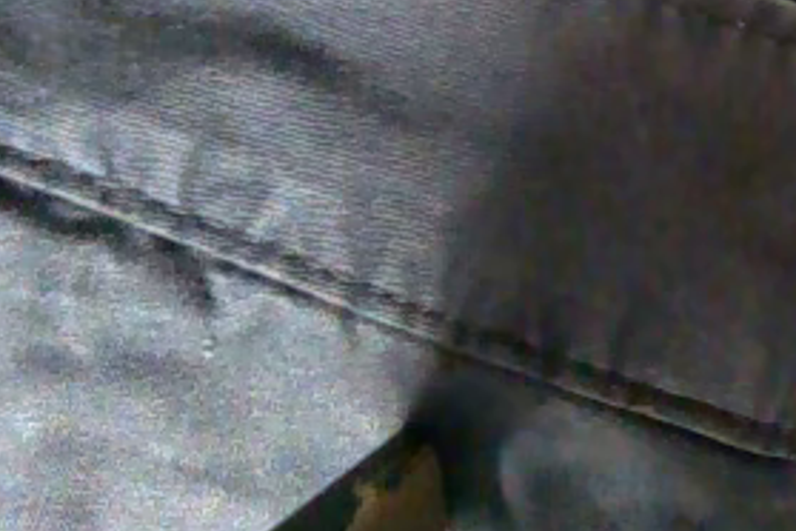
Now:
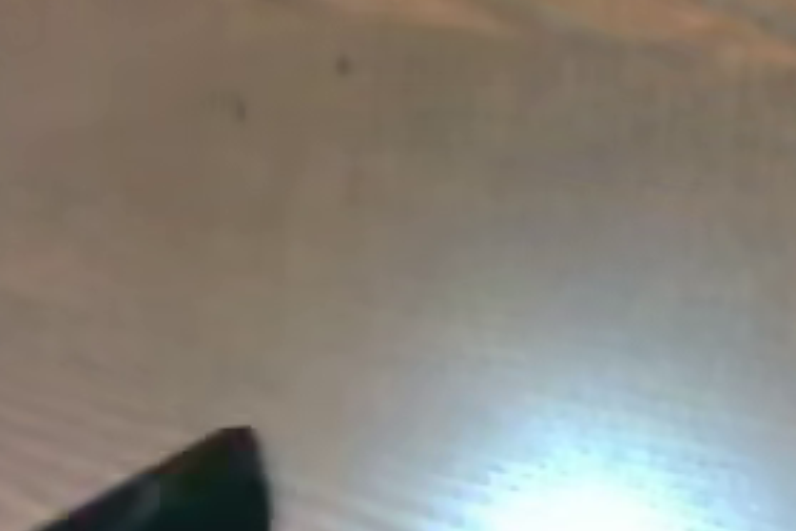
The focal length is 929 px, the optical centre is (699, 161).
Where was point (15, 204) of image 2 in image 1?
out of view
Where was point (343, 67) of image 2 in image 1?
out of view
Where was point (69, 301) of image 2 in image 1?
out of view
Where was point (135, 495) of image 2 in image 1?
on the gripper
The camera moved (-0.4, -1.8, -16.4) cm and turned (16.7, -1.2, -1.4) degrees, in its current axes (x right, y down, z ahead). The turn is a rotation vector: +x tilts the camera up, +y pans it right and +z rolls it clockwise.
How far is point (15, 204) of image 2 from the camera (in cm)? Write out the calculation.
Match in image 1: out of view, so can't triangulate
Depth ≈ 30.8 cm
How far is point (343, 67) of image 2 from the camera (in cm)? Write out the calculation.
Match in image 1: out of view, so can't triangulate
Depth ≈ 29.1 cm
